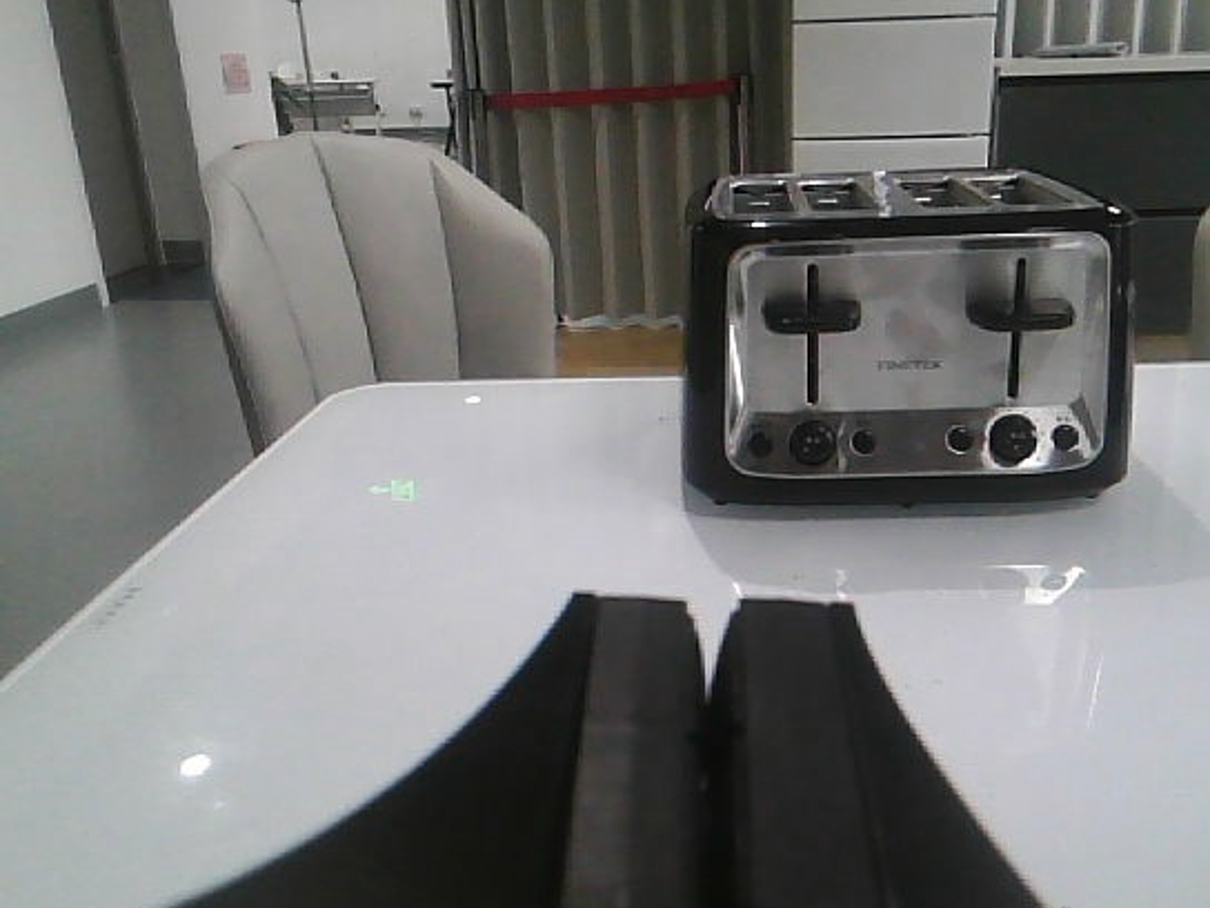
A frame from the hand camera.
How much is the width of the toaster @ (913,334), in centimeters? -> ~25.3 centimeters
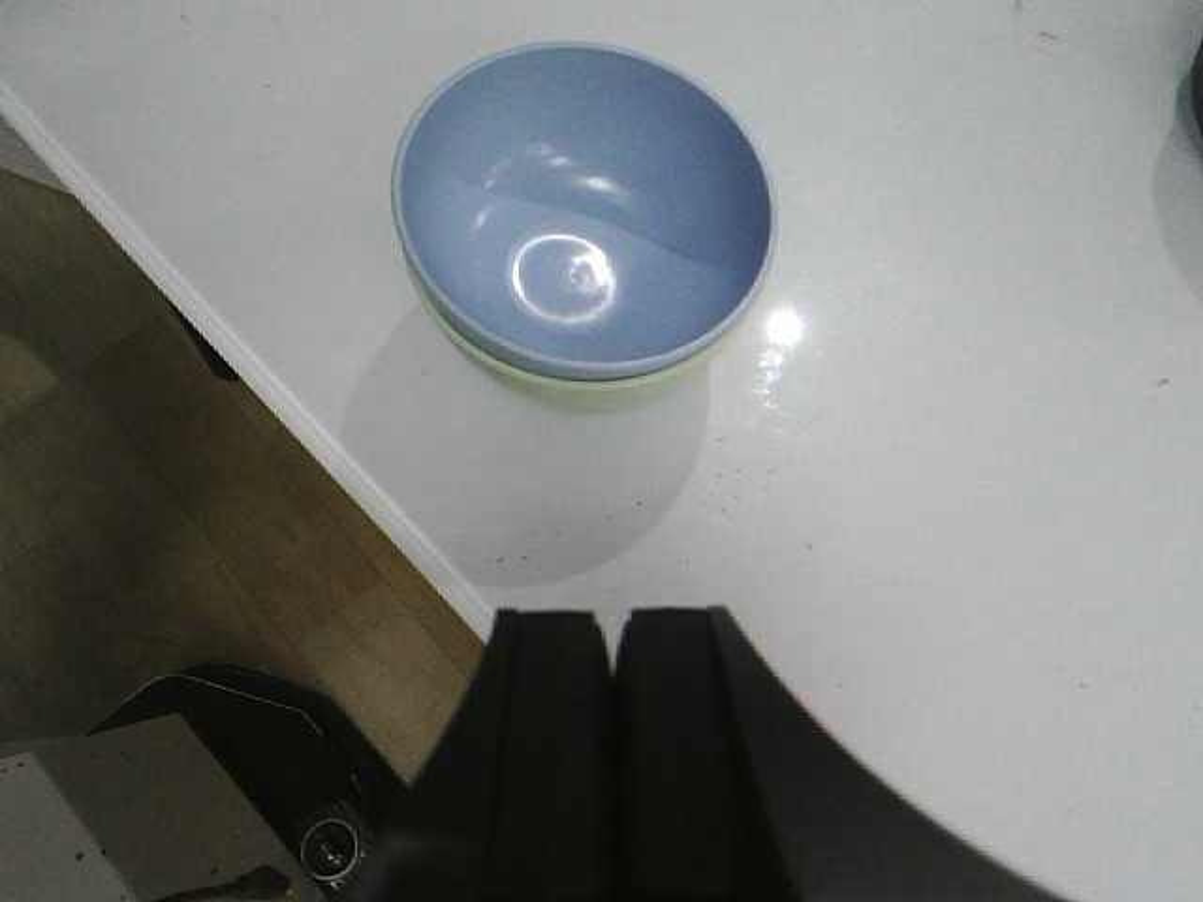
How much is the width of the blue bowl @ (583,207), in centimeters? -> ~13.3 centimeters
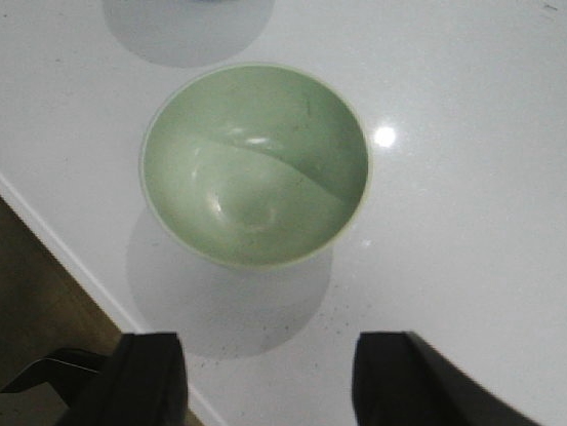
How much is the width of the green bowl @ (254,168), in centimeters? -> ~12.4 centimeters
